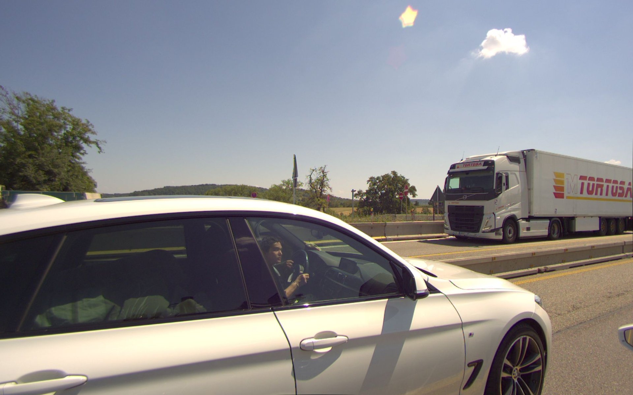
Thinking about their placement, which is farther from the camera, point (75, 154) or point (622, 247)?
point (75, 154)

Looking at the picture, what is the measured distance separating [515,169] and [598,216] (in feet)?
28.9

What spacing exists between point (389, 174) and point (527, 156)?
60.3 metres

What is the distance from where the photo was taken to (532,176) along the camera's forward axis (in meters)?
14.9

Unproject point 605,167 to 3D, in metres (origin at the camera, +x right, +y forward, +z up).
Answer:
(16.64, 18.84, 1.81)

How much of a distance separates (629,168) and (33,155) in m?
52.6

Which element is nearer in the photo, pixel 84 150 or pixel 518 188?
pixel 518 188

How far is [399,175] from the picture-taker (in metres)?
76.1

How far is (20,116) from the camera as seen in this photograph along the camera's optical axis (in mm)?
34848

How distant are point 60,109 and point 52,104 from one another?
660cm

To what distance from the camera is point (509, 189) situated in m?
13.9

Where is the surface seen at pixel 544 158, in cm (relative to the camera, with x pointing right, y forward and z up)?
(1056, 1523, 186)

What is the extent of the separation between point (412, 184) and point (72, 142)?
63715 mm

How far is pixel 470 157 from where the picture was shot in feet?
49.9

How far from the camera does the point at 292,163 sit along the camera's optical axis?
15.0 m

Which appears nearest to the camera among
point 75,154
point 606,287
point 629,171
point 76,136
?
point 606,287

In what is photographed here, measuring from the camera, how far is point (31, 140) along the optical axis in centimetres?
3594

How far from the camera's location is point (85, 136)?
44158mm

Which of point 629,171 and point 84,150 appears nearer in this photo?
point 629,171

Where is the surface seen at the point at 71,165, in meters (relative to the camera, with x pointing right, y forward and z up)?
(-30.79, 40.38, 4.10)

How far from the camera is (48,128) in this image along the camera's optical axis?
39240mm

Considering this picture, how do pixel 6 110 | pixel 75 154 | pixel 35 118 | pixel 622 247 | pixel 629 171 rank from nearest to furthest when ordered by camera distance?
pixel 622 247 → pixel 629 171 → pixel 6 110 → pixel 35 118 → pixel 75 154

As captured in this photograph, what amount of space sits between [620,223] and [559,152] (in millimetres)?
9089
